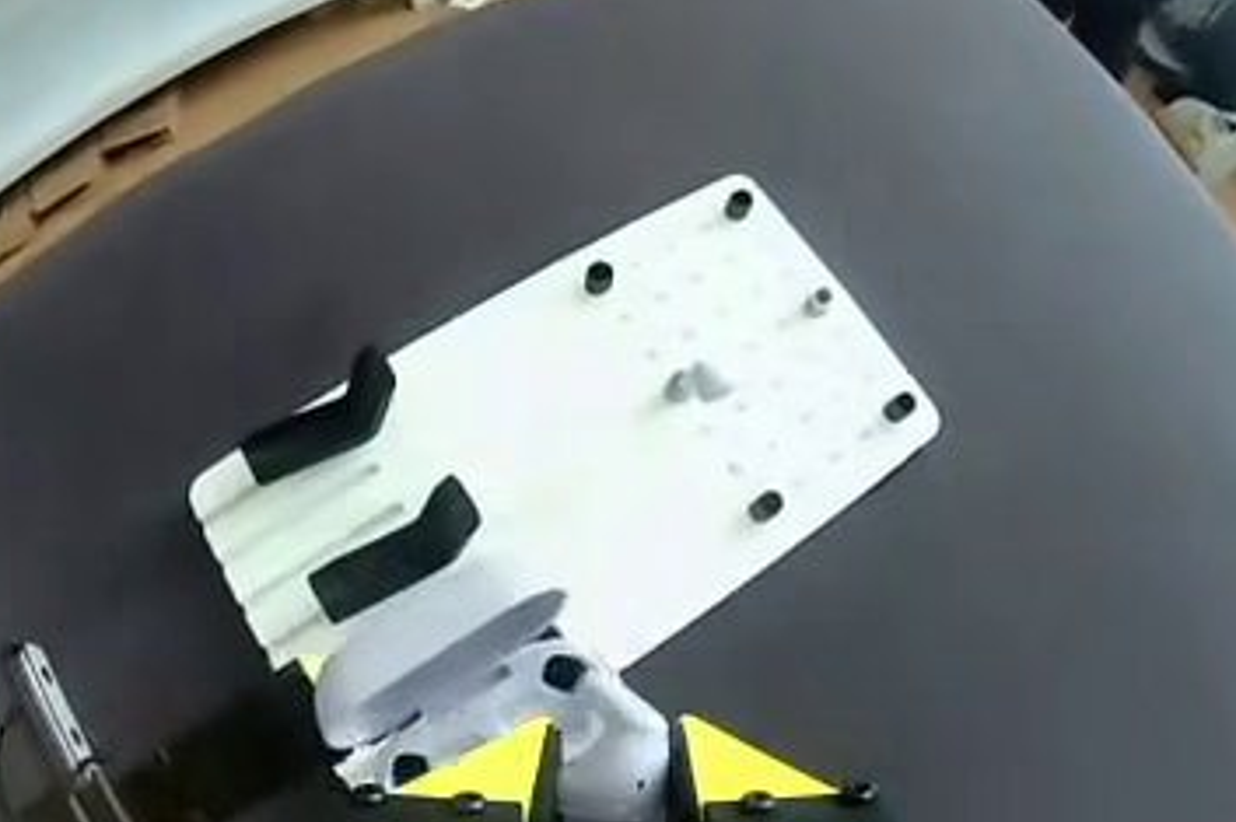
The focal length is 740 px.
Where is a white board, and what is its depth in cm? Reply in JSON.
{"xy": [618, 487], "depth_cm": 29.6}
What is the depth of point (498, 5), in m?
0.38
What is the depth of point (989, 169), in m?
0.38
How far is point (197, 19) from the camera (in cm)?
106.3
